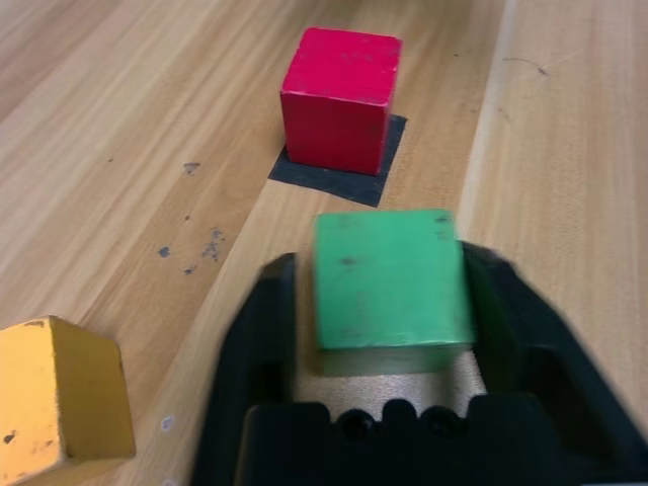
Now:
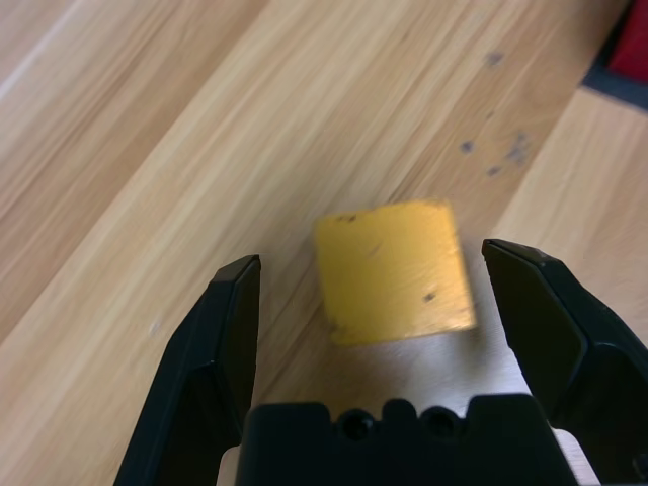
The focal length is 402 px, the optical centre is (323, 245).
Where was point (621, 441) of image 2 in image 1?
on the gripper
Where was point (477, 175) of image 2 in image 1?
[173, 278]
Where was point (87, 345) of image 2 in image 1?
out of view
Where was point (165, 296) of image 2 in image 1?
out of view
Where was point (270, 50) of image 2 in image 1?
out of view
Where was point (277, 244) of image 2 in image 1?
out of view
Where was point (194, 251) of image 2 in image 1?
out of view
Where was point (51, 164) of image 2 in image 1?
out of view
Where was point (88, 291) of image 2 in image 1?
out of view
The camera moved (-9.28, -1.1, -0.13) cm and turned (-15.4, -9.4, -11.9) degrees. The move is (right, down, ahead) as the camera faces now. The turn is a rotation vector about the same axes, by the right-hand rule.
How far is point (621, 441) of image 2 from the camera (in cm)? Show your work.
In image 1: it moves with the camera, so can't triangulate
Depth ≈ 7.3 cm
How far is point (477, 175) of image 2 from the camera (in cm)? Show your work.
In image 1: (173, 278)
Lens distortion: small
With the camera's turn undone = (173, 278) rotated by (15.4, 9.4, 11.9) degrees = (249, 146)
Parallax in x = 249 - 477 = -228 px
Pixels from centre = 249 - 323 = -74 px
Depth = (focal length × move right - pixels from centre × move ahead) / parallax = (402 × (-9.28) - (-74) × (-0.13)) / (-228) = (-3730.56 - 9.62) / (-228) = -3740.18 / (-228) = 16.4 cm
